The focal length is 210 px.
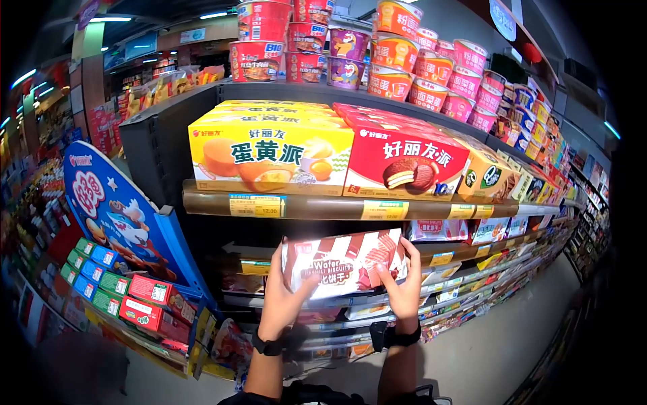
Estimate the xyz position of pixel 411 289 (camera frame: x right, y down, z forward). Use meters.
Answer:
(0.182, 0.162, 0.312)

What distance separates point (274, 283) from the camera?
1.034ft

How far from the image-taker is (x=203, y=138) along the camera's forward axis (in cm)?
24.9

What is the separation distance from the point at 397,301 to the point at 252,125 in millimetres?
365

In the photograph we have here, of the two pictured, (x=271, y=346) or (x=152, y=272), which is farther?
(x=152, y=272)

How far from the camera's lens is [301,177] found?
29.9 centimetres

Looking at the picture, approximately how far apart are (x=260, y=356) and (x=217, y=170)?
1.030ft

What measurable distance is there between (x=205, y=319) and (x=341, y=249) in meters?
0.344

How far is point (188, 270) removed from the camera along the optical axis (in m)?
0.319

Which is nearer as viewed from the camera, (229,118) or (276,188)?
(229,118)

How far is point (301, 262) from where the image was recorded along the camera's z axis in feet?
1.113

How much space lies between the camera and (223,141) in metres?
0.257

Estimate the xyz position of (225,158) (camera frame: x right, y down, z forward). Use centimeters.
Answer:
(-11.9, -5.6, 27.1)

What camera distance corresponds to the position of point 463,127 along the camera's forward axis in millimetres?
560

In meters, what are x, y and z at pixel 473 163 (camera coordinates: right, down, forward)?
(0.351, -0.075, 0.334)

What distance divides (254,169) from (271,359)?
1.057ft

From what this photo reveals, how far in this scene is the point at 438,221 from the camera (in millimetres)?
493

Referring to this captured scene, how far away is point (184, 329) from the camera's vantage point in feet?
0.905

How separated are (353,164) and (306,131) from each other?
0.086 meters

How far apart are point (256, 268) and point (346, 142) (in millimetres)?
312
